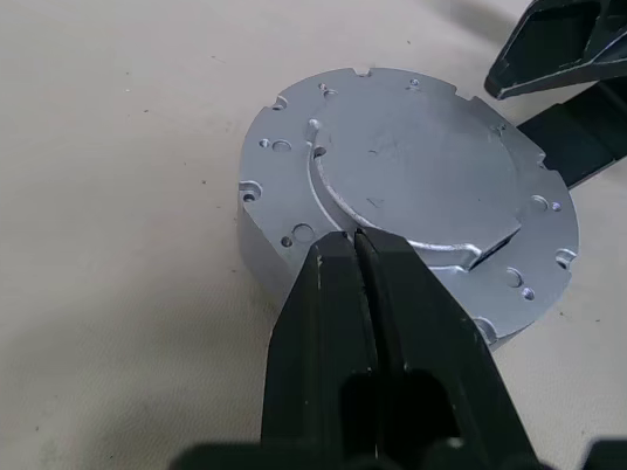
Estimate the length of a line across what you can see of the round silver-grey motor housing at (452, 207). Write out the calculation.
Real span ~ 8.6 cm
Edges: (240, 168), (577, 231)
Span in pixels = sqrt((577 - 240)**2 + (231 - 168)**2) = 343 px
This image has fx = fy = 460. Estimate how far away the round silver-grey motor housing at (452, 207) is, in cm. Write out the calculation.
Distance = focal length * real span / span in pixels = 460 * 8.6 / 343 = 11.5 cm
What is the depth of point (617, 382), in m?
0.12
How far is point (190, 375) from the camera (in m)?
0.11
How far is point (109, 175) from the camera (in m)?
0.14
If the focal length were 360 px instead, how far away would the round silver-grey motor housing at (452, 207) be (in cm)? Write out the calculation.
Distance = focal length * real span / span in pixels = 360 * 8.6 / 343 = 9.0 cm
